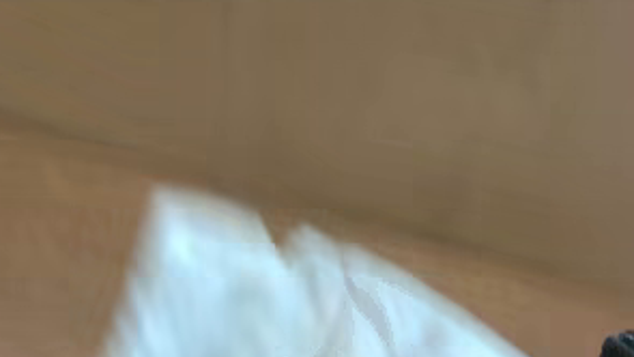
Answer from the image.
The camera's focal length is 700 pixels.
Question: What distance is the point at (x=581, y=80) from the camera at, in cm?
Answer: Around 35.0 cm.

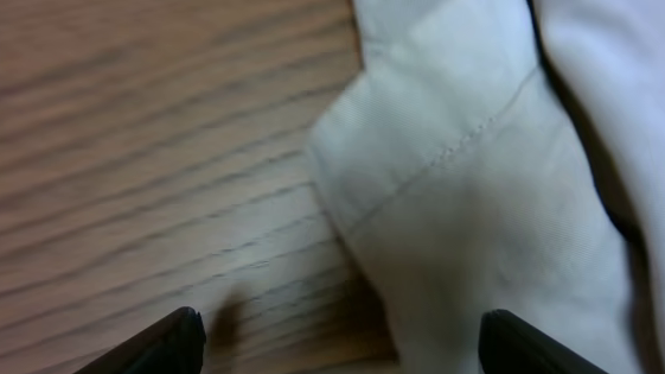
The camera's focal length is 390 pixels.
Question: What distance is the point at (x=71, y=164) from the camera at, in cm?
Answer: Around 13.1 cm.

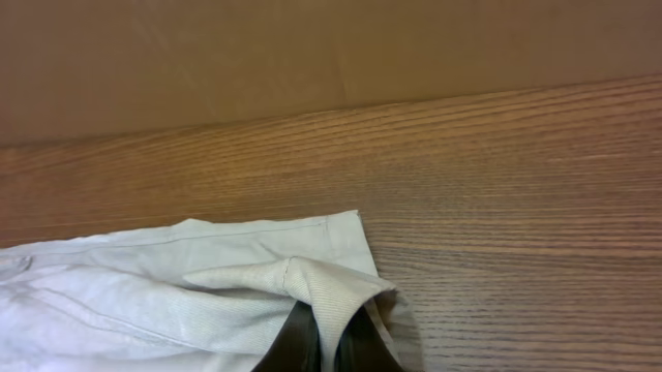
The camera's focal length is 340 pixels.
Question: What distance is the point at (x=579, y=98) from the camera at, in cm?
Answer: Around 29.9 cm.

